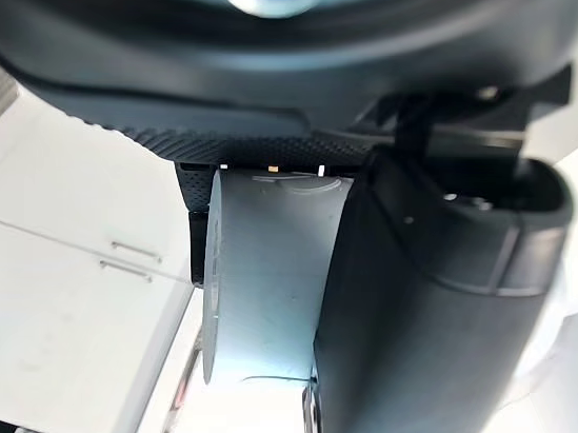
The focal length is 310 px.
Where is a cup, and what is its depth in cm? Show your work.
Position in the image: (265, 282)
Opposite edges: (269, 378), (280, 172)
Size in the image = sqrt((280 - 269)**2 + (378 - 172)**2) = 206 px
Actual size ~ 5.3 cm
Distance = focal length * actual size / size in the image = 310 * 5.3 / 206 = 8.0 cm
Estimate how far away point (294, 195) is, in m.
0.08
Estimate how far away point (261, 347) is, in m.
0.08
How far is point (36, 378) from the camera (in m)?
0.69
